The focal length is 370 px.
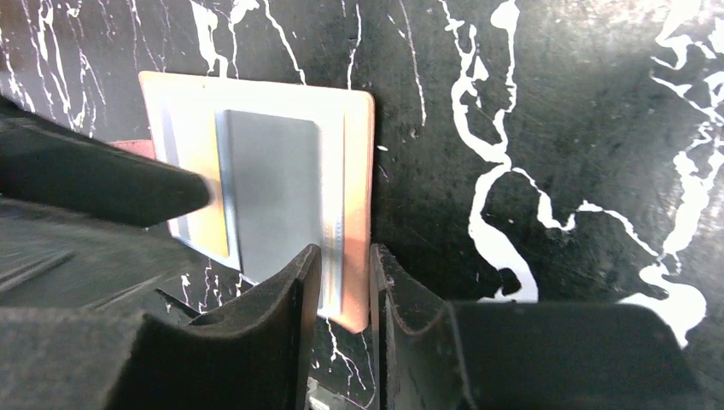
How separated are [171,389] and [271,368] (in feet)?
0.10

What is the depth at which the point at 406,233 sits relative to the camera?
0.14 metres

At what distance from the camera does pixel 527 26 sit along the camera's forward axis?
10.1 centimetres

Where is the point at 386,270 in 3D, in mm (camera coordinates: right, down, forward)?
(7, 18, 110)

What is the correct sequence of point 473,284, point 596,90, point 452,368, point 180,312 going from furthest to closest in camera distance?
1. point 180,312
2. point 473,284
3. point 596,90
4. point 452,368

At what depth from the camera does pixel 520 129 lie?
109mm

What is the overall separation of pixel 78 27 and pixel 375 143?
0.820 feet

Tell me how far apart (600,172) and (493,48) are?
4.6 cm

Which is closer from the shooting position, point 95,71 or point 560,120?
point 560,120

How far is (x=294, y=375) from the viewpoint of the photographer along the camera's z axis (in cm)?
9.2

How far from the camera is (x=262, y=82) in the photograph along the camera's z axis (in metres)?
0.16

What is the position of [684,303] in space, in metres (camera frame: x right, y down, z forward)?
(0.086, 0.025, 0.098)

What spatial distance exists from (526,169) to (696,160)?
0.04 m

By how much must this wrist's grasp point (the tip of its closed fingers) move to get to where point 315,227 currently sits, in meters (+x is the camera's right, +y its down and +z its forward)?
(-0.012, -0.010, 0.010)

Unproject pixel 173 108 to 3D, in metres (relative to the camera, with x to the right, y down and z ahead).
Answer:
(-0.100, -0.053, 0.195)

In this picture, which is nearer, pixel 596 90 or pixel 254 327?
pixel 254 327

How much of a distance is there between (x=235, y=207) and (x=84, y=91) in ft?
0.62

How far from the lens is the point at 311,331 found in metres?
0.12

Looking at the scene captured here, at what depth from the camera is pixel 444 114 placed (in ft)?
0.40

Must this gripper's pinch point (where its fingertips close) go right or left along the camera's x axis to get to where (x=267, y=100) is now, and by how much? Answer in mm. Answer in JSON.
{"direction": "left", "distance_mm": 32}

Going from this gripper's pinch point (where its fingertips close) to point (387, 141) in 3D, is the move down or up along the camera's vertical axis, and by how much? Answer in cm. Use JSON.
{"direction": "up", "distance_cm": 4.2}

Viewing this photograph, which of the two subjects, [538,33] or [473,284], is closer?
[538,33]

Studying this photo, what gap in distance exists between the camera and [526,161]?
111mm

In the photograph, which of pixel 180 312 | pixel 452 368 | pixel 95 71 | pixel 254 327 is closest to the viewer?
pixel 452 368

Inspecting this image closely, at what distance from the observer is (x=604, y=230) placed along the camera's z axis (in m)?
0.10

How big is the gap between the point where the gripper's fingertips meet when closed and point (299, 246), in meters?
0.03

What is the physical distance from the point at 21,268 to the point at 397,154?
125 millimetres
